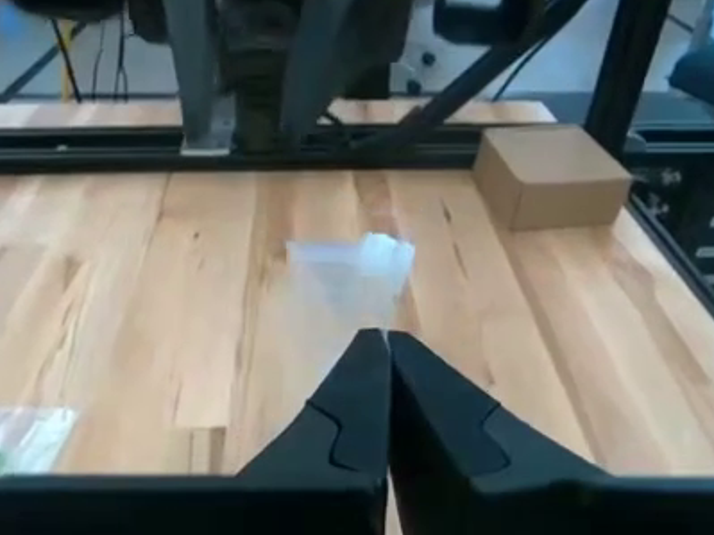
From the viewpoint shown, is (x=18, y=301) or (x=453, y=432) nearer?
(x=453, y=432)

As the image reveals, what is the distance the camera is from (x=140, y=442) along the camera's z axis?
1.140 ft

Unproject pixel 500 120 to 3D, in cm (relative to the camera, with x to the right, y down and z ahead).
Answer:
(17.2, -17.7, 70.4)

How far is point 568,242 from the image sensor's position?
52.8 centimetres

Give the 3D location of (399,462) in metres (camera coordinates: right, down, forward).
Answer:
(0.006, 0.029, 0.088)

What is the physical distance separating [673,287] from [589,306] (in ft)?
0.265

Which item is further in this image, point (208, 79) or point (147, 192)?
point (147, 192)

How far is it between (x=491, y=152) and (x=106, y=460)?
426 mm

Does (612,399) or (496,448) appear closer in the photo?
(496,448)

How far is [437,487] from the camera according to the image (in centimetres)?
7.1

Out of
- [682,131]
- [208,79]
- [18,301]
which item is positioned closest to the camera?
[208,79]

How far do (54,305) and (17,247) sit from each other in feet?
0.315

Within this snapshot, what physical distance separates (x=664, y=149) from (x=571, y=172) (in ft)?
0.599

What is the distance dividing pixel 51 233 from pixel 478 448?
1.757 feet

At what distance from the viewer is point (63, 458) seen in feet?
1.102

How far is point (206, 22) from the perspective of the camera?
15.1 cm

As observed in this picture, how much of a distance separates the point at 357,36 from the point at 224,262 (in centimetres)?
33.5

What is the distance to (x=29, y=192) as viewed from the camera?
565 mm

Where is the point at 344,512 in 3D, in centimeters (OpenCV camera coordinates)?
(-0.1, 1.5, 3.5)

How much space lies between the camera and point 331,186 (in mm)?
589

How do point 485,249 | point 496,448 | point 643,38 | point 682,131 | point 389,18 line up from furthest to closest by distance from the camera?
point 682,131 → point 643,38 → point 485,249 → point 389,18 → point 496,448

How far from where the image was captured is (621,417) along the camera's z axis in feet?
1.239

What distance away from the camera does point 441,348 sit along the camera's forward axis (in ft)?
1.379
